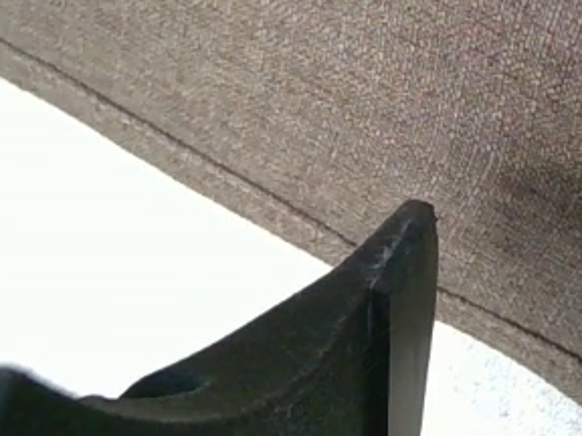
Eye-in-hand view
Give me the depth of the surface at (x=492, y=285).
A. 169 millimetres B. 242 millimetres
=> A
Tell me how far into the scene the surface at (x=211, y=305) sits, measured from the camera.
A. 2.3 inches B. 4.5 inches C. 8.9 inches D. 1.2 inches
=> C
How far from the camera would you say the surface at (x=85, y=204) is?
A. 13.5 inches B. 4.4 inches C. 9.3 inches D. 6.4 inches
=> C
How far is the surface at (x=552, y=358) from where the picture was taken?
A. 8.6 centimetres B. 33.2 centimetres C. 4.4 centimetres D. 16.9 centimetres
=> D
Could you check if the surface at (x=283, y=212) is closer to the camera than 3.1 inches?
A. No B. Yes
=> A
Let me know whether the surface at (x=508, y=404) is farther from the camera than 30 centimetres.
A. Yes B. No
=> B
